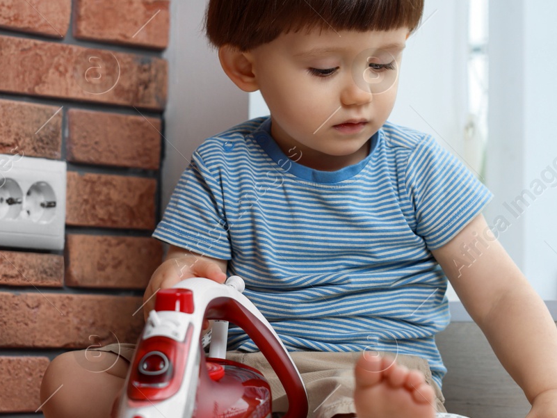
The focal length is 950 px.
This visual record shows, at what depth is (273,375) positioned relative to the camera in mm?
1059

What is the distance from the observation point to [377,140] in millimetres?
1175

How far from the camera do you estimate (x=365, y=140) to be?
1.09 metres

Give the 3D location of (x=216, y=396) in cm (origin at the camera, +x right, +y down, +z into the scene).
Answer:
(-5, 16, 81)

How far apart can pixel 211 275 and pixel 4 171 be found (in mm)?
419

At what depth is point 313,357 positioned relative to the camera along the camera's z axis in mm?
1070

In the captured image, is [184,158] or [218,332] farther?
[184,158]

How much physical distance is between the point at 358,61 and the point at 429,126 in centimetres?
38

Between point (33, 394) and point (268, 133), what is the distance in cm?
46

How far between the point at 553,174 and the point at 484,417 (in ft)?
1.30

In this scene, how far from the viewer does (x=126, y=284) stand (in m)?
1.31

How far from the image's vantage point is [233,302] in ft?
2.87

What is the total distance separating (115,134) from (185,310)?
0.57m

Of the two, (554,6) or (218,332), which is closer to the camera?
(218,332)

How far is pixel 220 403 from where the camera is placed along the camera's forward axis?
2.65 ft

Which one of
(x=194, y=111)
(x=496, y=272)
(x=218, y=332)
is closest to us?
(x=218, y=332)

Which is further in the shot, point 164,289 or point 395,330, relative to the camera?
point 395,330

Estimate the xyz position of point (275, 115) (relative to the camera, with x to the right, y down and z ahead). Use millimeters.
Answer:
(-4, -109, 1103)

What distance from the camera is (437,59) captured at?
4.57 feet

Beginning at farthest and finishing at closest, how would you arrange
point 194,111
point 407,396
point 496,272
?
point 194,111
point 496,272
point 407,396

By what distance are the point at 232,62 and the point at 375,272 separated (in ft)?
1.00

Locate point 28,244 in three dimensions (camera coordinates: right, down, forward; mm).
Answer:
(-327, 47, 1230)

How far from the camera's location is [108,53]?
1.32 meters
